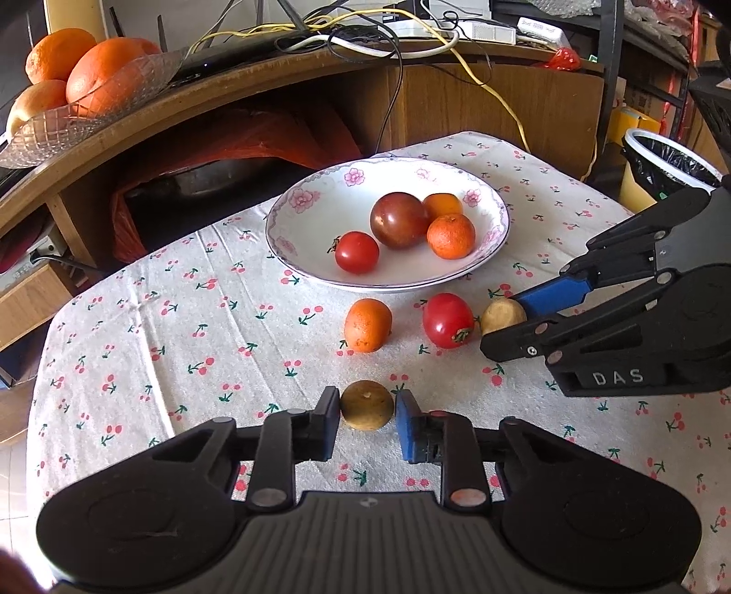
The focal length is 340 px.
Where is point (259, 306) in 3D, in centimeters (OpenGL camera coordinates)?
(-7.3, 0.6, -22.5)

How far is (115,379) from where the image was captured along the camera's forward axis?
185 mm

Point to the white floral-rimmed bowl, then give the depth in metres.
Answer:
(315, 215), 0.275 metres

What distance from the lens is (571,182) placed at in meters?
0.306

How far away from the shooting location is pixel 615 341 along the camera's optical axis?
99mm

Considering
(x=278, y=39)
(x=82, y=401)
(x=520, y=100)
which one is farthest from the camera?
(x=520, y=100)

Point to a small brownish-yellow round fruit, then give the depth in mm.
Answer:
(367, 405), 144 mm

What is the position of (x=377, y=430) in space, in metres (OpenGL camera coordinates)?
(0.005, -0.056, -0.161)

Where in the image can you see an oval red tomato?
[447,320]

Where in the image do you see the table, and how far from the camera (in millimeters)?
[137,320], 220 millimeters

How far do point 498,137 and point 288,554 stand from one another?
20.14 inches

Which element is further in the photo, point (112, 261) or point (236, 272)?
point (112, 261)

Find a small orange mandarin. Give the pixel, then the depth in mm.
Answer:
[368, 325], 179 mm

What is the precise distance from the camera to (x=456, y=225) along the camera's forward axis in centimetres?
21.4

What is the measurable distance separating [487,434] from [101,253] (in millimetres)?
404

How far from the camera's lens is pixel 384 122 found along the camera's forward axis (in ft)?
1.295

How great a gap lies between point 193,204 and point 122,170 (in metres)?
0.118

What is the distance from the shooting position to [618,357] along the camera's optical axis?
92 millimetres

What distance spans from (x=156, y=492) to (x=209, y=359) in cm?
15.5

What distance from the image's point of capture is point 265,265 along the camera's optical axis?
251 mm

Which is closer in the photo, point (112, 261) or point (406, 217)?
point (406, 217)

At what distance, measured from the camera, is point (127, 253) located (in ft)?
1.002
